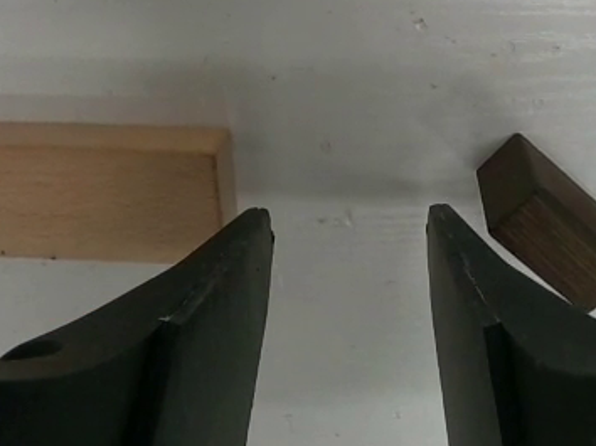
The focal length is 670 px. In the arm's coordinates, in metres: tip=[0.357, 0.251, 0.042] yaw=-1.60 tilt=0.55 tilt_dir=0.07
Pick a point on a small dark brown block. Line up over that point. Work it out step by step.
Small dark brown block: at (554, 224)
Where the gripper would land: (354, 193)
Offset right in the image ≈ 0.043 m
Offset up in the image ≈ 0.006 m (as if seen from straight overhead; perspective puts the point's pixel below the landing spot)
Image right, in the arm's axes = (cos(yaw), sin(yaw)) = (cos(-1.60), sin(-1.60)) = (-0.029, -1.000)
Image up, in the arm's axes = (-sin(yaw), cos(yaw)) = (1.000, -0.029)
Move = offset right × image right + offset up × image up = 0.043 × (-0.029, -1.000) + 0.006 × (1.000, -0.029) = (0.005, -0.043) m
New position = tip + move = (0.357, 0.251) + (0.005, -0.043) = (0.362, 0.208) m
Length of the move = √(0.005² + (-0.043)²) = 0.043 m
Lined up already (within 0.02 m)? 0.043 ≥ 0.02, so no
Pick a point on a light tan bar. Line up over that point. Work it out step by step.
Light tan bar: at (32, 191)
Where the gripper would land: (354, 193)
Offset right in the image ≈ -0.072 m
Offset up in the image ≈ 0.006 m
Image right, in the arm's axes = (cos(yaw), sin(yaw)) = (cos(-1.60), sin(-1.60)) = (-0.029, -1.000)
Image up, in the arm's axes = (-sin(yaw), cos(yaw)) = (1.000, -0.029)
Move = offset right × image right + offset up × image up = -0.072 × (-0.029, -1.000) + 0.006 × (1.000, -0.029) = (0.008, 0.072) m
New position = tip + move = (0.357, 0.251) + (0.008, 0.072) = (0.365, 0.323) m
Length of the move = √(0.008² + 0.072²) = 0.072 m
Lined up already (within 0.02 m)? 0.072 ≥ 0.02, so no
